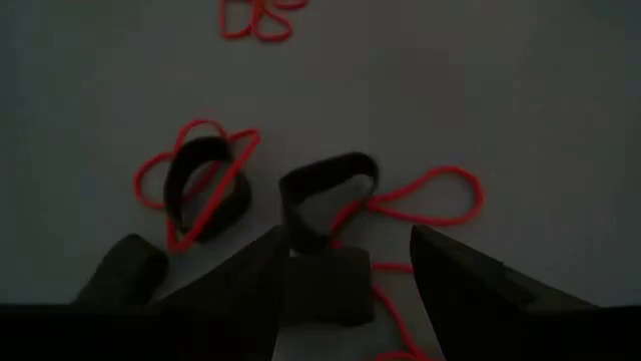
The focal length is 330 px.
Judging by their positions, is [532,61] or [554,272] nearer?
[554,272]

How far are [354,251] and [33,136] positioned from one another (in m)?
0.212

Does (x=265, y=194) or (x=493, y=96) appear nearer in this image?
(x=265, y=194)

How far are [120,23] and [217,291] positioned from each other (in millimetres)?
278

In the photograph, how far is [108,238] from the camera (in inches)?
6.31

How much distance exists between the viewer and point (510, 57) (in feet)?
0.664

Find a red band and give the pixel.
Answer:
[421, 199]

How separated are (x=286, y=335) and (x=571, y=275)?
0.121m

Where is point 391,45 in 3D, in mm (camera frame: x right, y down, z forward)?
(45, -91, 216)

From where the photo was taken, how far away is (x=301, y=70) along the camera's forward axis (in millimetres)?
211

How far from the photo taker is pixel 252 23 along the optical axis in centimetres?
23.6

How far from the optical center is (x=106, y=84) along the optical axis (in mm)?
218

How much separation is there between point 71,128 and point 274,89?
12.9 centimetres

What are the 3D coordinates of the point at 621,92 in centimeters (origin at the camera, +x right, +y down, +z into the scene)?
(16.8, -5.0, 18.2)

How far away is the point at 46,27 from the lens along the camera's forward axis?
0.846 ft

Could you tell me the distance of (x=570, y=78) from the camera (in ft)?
0.624

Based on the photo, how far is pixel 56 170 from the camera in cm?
18.4

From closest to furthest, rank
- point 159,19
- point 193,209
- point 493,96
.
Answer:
point 193,209, point 493,96, point 159,19
